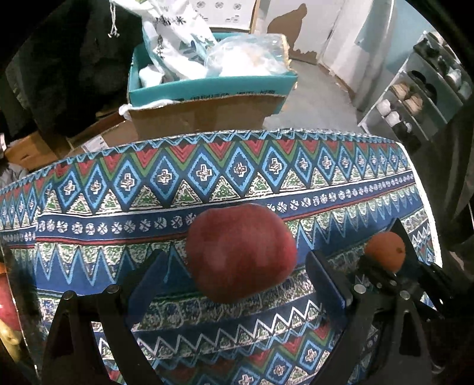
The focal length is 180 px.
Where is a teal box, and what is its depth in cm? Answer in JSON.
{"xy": [207, 86], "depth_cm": 27.7}
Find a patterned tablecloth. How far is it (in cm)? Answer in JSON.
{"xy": [207, 178], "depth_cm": 16.4}
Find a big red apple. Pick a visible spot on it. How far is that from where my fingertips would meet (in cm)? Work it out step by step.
Where the fingertips would meet: at (235, 247), depth ≈ 13.1 cm
Big red apple: at (241, 252), depth ≈ 8.9 cm
Forward = object depth - fingertip depth = 8.9 - 13.1 = -4.2 cm
Right of the fingertips ≈ 0.3 cm
Down from the fingertips ≈ -0.8 cm
Straight-line distance = sqrt(forward^2 + right^2 + down^2) = sqrt((-4.2)^2 + 0.3^2 + (-0.8)^2) = 4.3 cm
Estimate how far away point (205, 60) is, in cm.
29.3
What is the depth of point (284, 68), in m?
0.296
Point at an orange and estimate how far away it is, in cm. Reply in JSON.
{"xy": [385, 250], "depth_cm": 11.4}
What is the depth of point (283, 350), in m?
0.124
